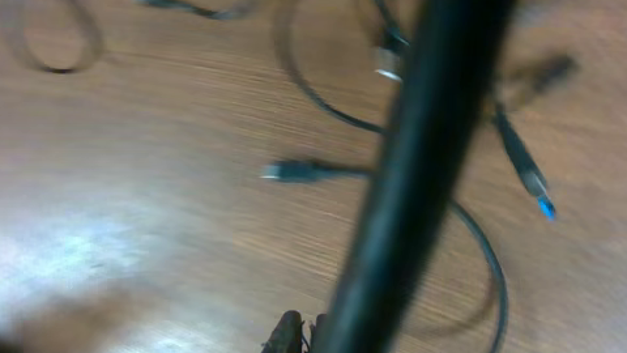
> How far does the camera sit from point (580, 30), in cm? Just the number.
20.6
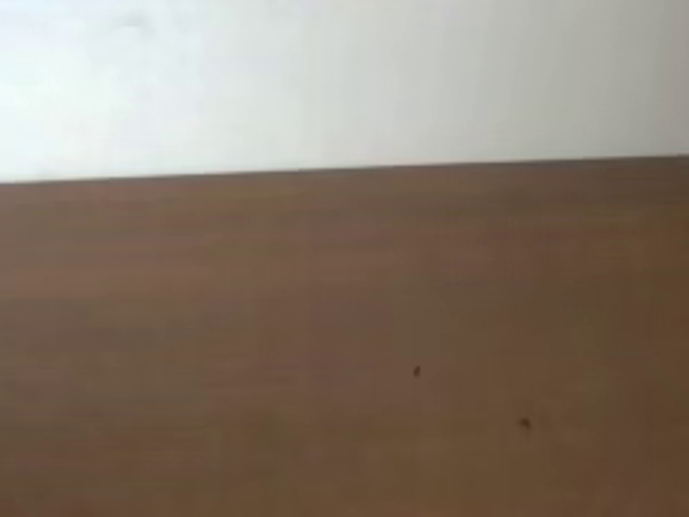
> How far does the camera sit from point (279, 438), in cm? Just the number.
39.3
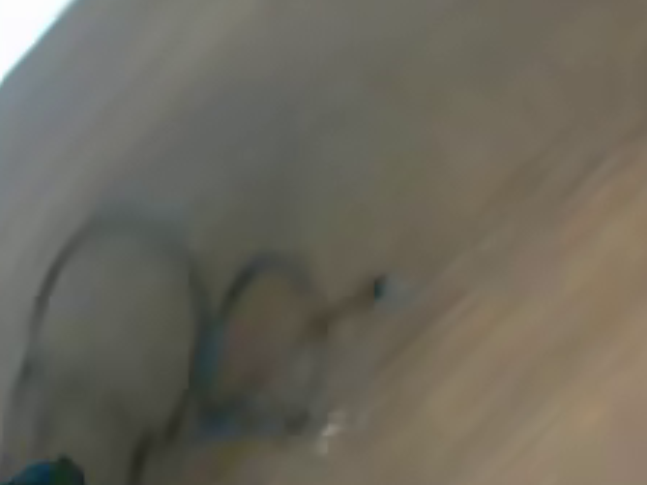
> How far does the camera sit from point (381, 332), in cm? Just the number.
52.4
